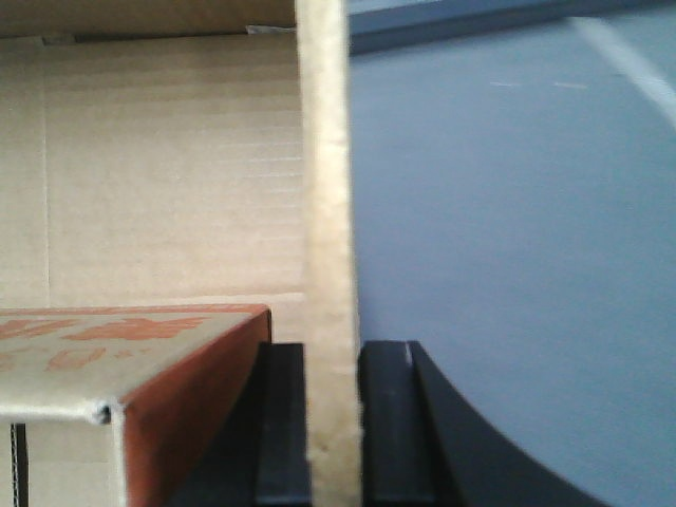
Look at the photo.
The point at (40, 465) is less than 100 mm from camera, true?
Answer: Nope.
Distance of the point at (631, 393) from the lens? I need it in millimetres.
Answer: 475 mm.
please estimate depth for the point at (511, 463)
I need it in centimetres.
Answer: 7.0 cm.
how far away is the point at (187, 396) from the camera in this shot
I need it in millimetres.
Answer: 125 mm.
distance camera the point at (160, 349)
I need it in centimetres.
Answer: 14.4 cm.
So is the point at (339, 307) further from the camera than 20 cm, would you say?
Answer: Nope.
